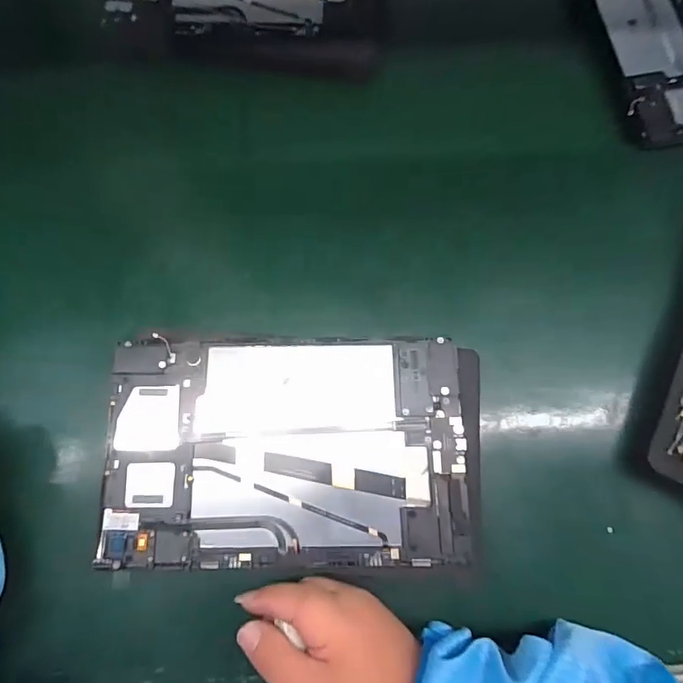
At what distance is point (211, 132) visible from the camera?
408mm

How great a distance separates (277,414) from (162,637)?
168mm

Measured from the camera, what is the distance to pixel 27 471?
0.353 m

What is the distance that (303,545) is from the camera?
0.306 metres

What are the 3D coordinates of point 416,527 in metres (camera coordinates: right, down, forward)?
(0.047, 0.121, 0.313)

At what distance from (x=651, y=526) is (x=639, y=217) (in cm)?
22.8

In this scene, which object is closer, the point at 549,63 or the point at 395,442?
the point at 395,442

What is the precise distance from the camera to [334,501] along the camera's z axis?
1.031 feet

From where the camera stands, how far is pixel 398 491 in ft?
1.045

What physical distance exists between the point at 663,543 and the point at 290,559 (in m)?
0.251

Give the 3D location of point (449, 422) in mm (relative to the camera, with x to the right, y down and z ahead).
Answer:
(71, 55, 328)

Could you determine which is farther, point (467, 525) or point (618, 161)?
point (618, 161)

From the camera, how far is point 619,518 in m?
0.342

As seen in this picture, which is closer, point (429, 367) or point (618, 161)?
point (429, 367)

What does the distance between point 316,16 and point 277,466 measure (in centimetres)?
38.4

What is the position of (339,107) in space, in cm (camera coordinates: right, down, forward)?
(-0.4, -21.0, 43.0)

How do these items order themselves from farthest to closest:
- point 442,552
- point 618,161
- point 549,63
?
point 549,63, point 618,161, point 442,552

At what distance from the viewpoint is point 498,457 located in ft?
1.150

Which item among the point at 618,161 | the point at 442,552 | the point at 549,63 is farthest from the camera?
the point at 549,63

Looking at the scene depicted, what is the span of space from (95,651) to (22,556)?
8.2 cm

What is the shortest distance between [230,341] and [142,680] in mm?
229

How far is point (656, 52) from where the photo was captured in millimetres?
432

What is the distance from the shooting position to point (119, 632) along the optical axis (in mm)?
313
